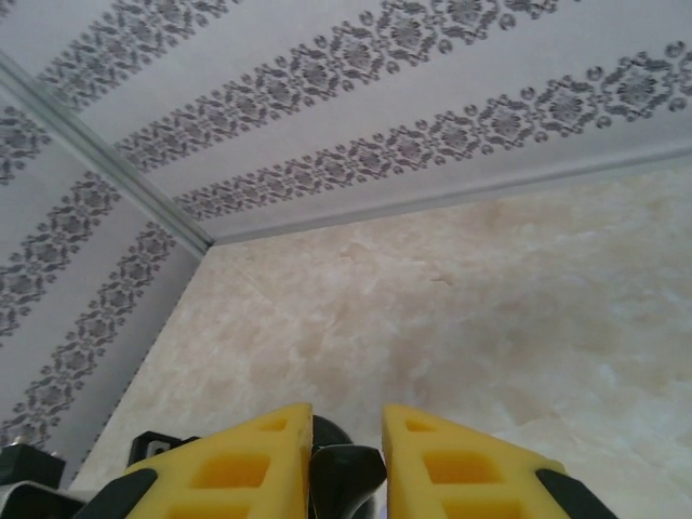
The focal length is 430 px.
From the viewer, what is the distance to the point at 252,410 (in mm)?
505

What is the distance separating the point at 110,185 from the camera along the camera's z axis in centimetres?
75.4

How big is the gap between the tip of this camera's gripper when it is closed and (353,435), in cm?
34.5

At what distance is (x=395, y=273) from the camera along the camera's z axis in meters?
0.516

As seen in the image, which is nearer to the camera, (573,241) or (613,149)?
(573,241)

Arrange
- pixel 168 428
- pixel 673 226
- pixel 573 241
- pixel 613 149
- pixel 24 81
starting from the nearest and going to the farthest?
pixel 673 226, pixel 573 241, pixel 613 149, pixel 168 428, pixel 24 81

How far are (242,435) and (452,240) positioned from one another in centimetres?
44.9

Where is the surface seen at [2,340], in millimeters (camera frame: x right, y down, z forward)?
(-501, 111, 614)

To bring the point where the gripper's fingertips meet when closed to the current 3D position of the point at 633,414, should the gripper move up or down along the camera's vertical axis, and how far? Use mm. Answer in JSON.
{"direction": "down", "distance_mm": 73}

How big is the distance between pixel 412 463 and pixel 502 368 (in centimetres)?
33.9

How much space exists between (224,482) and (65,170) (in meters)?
0.790

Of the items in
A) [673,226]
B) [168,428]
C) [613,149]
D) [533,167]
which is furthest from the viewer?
[168,428]

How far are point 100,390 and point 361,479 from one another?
769 millimetres

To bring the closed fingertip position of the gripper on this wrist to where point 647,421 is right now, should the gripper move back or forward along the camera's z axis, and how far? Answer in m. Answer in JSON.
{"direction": "forward", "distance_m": 0.202}

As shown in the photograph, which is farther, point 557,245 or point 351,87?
point 351,87

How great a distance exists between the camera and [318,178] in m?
0.632

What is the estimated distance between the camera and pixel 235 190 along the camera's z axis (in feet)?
2.375

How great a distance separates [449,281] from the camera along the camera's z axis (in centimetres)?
46.4

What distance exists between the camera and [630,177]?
0.420m

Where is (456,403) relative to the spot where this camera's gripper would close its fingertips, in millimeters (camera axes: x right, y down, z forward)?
(97, 89, 283)

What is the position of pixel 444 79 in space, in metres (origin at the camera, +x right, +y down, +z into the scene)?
(0.104, -0.194, 0.445)

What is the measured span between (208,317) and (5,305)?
28.8cm

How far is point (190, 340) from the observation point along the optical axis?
0.667 metres

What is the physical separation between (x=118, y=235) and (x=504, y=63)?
0.679 meters

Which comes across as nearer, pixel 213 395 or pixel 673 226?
pixel 673 226

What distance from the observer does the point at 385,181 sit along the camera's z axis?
0.591m

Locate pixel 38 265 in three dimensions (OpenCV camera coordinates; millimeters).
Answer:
(-481, 2, 657)
